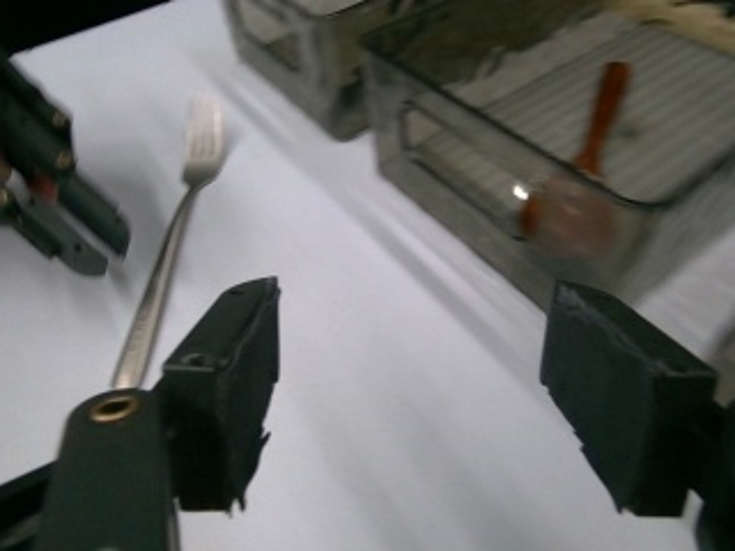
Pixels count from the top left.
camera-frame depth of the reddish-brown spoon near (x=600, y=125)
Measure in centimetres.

The depth is 27.6 cm.

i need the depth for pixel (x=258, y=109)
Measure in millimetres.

Depth: 338 mm.

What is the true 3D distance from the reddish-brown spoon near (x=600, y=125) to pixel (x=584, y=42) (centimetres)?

9.5 cm or so.

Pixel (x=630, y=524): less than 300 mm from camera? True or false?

true

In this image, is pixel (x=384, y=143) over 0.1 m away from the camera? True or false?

true

